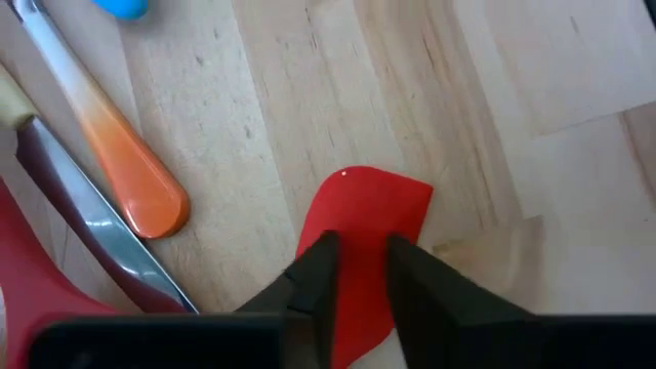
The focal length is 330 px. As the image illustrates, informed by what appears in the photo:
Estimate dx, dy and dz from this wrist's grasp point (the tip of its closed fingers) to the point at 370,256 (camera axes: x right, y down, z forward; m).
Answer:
(0.001, 0.001, -0.015)

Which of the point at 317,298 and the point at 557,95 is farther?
the point at 557,95

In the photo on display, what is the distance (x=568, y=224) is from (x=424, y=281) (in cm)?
5.2

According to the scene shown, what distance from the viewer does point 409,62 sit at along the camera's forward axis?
9.7 cm

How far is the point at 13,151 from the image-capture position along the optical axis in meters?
0.106

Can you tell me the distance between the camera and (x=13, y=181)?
10.6 centimetres

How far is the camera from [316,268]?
0.256ft

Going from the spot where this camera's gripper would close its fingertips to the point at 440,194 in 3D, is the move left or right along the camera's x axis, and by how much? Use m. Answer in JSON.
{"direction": "right", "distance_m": 0.021}

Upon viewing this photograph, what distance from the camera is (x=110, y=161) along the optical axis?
100 mm

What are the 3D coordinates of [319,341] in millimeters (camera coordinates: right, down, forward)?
(-2, 29, 63)

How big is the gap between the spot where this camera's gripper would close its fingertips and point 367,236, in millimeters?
16

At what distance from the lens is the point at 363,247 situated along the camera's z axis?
0.311 ft

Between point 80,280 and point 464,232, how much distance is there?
0.120m

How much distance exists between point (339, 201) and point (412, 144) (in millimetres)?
27

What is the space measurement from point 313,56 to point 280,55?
0.033 ft

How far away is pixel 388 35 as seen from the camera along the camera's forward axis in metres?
0.098

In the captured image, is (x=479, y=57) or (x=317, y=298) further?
(x=479, y=57)

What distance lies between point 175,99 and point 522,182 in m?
0.107

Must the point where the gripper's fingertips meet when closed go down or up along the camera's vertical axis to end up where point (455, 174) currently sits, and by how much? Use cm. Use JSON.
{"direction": "up", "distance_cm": 2.3}

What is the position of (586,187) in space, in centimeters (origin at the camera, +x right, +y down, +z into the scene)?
(7.2, 0.0, 9.2)

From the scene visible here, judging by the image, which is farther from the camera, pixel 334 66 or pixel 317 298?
pixel 334 66

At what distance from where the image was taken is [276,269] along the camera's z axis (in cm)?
10.0

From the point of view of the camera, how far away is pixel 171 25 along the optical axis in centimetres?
10.4

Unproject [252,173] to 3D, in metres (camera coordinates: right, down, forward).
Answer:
(-0.024, -0.004, 0.101)

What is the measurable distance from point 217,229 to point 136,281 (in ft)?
0.098
